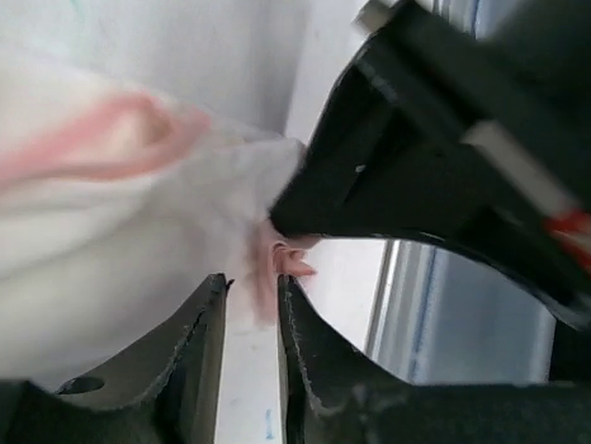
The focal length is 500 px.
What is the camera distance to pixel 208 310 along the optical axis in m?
0.114

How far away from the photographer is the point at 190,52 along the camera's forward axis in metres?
0.176

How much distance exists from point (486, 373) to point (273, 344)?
45.5cm

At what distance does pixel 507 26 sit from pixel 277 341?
0.333 feet

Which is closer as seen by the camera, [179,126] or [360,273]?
[179,126]

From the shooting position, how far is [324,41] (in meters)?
0.241

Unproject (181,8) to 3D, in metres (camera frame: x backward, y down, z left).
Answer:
(-0.171, -0.076, 0.040)

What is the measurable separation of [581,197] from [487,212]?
1.32 inches

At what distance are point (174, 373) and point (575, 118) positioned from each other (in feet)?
0.352

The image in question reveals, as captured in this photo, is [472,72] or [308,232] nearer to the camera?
[472,72]

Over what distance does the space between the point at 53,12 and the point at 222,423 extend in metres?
0.123

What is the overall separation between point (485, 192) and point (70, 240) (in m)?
0.118

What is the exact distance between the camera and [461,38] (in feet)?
0.402

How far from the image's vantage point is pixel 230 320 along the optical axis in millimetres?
105

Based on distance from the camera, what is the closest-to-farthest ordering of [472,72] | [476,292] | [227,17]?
[472,72] → [227,17] → [476,292]

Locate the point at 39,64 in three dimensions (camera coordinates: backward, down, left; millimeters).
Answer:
(-134, -44, 72)

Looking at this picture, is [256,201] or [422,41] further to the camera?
[256,201]

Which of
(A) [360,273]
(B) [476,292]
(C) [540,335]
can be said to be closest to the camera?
(A) [360,273]

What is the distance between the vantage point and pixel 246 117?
203 millimetres

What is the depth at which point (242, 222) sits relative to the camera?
0.203m

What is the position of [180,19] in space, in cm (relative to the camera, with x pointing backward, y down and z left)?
(-17.1, -7.2, 4.1)

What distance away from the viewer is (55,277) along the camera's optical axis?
0.472ft

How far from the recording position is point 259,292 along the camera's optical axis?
209 mm
